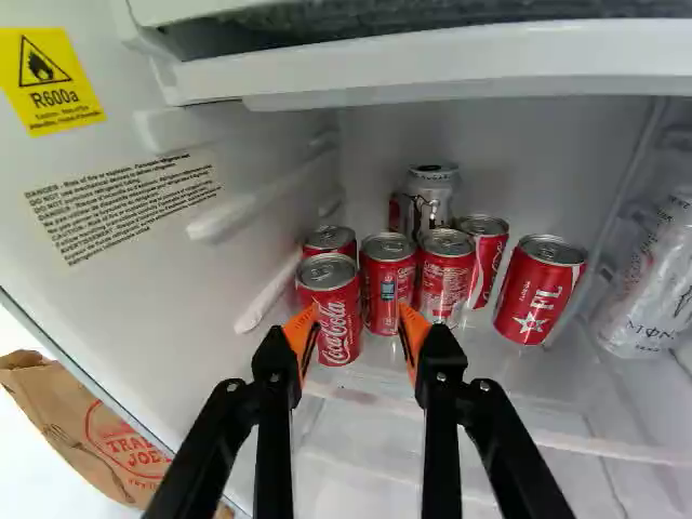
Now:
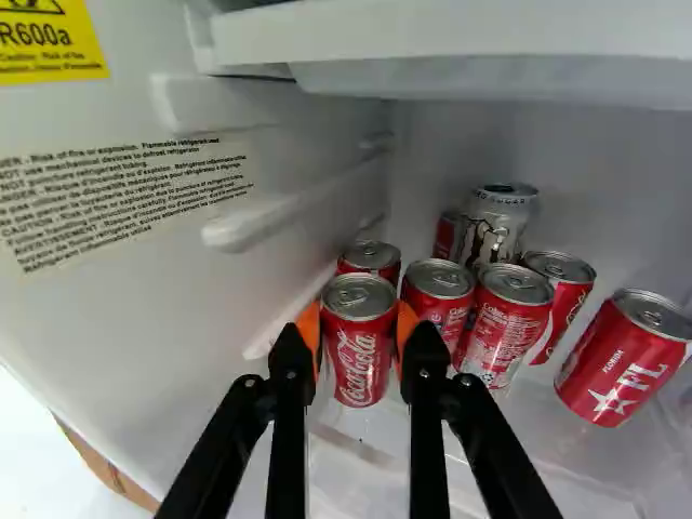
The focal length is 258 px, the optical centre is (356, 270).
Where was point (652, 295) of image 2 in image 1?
[549, 237]
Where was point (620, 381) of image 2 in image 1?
[532, 305]
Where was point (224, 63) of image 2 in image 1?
[189, 98]
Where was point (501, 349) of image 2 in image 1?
[444, 297]
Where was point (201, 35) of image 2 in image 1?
[166, 78]
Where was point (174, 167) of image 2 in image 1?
[159, 179]
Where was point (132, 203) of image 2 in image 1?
[134, 210]
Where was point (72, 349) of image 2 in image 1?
[107, 323]
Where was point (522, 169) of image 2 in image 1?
[451, 148]
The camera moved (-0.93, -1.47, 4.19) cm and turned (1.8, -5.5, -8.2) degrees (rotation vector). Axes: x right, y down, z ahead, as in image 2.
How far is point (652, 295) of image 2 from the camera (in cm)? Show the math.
In image 1: (549, 237)
Lens distortion: too large to triangulate
Depth ≈ 18.7 cm
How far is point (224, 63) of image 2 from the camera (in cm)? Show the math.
In image 1: (189, 98)
Lens distortion: small
With the camera's turn undone = (189, 98) rotated by (-1.8, 5.5, 8.2) degrees = (248, 99)
Shift in y = 99 - 63 = 36 px
Pixels from centre = 99 - 270 = -171 px
Depth = (focal length × move down - pixels from centre × move ahead) / shift = (258 × (-1.47) - (-171) × 4.19) / 36 = (-379.26 - (-716.49)) / 36 = 337.23 / 36 = 9.4 cm
